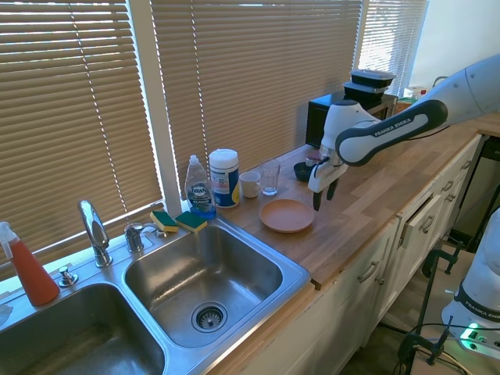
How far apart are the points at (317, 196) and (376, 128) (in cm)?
31.7
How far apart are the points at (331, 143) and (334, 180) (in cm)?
18.0
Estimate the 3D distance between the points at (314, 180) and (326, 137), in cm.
12.7
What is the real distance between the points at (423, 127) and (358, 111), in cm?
19.8
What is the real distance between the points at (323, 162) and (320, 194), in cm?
12.1
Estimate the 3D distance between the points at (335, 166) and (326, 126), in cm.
12.8
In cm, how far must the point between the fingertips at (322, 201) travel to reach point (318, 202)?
6.0
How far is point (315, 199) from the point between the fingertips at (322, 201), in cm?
6.4
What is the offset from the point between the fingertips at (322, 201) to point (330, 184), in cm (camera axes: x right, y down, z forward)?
2.9, -5.8, -0.1
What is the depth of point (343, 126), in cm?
86.8
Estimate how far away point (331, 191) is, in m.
1.070
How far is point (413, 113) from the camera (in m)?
0.687
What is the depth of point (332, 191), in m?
1.068
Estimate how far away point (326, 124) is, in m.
0.900
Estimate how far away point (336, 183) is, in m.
1.054
